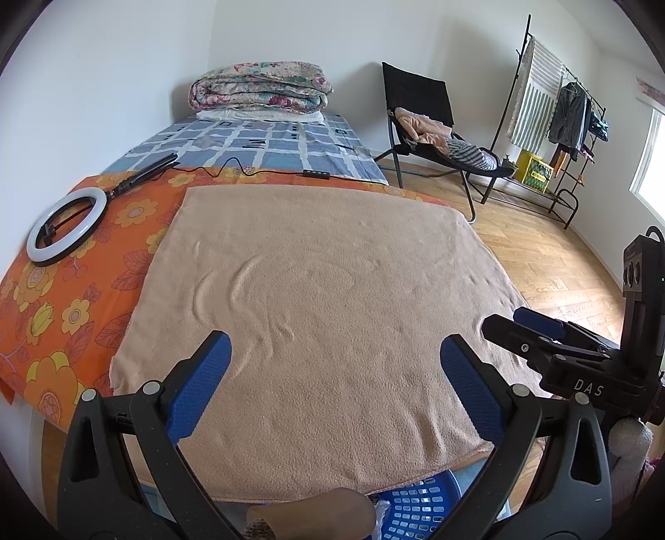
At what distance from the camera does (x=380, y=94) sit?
4.976 ft

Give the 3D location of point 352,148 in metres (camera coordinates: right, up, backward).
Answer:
(0.072, 0.432, -0.912)

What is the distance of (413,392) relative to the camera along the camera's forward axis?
25.5 centimetres

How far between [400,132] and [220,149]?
96.7 cm

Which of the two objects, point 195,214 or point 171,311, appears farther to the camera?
point 195,214

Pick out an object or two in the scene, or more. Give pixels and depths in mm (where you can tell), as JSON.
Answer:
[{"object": "ring light", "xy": [66, 224]}, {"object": "blue basket", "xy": [420, 508]}, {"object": "tan blanket", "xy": [328, 315], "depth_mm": 313}]

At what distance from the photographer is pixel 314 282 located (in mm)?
350

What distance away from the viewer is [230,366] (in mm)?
236

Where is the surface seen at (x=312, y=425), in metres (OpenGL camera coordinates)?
(-0.020, -0.160, -0.212)

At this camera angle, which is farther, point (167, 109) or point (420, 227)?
point (167, 109)

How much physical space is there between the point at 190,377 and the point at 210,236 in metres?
0.34

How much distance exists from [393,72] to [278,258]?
1672 mm

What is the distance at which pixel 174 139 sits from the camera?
2.674 ft

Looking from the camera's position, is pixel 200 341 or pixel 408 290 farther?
pixel 408 290

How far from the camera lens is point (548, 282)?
1065 millimetres

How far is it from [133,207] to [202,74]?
1.43 meters

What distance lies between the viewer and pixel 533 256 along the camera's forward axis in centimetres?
123.4

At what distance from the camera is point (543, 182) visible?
5.101ft
